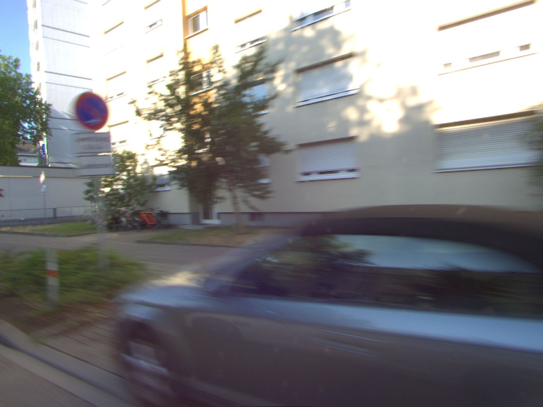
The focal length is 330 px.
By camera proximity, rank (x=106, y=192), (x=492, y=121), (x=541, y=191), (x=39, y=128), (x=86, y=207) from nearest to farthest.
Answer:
(x=541, y=191), (x=492, y=121), (x=106, y=192), (x=86, y=207), (x=39, y=128)

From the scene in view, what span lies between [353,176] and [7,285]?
9.54 m

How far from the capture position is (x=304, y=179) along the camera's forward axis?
13.0m

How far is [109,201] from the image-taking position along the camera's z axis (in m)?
16.8

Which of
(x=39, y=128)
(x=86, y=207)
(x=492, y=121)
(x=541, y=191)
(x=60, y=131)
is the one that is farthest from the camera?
(x=60, y=131)

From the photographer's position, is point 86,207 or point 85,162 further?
point 86,207

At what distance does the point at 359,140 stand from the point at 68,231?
13.7m

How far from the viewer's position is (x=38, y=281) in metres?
5.72

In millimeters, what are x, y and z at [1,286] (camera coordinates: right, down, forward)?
(-4653, 1375, 5834)

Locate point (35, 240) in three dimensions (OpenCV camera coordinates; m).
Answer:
(-9.48, 1.45, 13.59)

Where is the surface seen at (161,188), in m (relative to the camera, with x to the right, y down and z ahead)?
(-6.08, -0.81, 18.53)

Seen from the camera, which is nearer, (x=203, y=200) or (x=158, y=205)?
(x=203, y=200)

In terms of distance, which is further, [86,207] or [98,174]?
[86,207]

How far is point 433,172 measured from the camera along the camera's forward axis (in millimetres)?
9953

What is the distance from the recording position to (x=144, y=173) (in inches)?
747

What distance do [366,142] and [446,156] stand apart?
8.22 feet

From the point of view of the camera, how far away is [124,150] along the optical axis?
17840 mm

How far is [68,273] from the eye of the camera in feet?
17.8

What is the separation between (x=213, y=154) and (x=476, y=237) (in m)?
9.60

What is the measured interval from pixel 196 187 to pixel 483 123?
8.79 m

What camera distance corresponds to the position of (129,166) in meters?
16.9

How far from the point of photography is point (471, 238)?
147 centimetres

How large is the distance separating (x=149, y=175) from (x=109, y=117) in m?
14.2
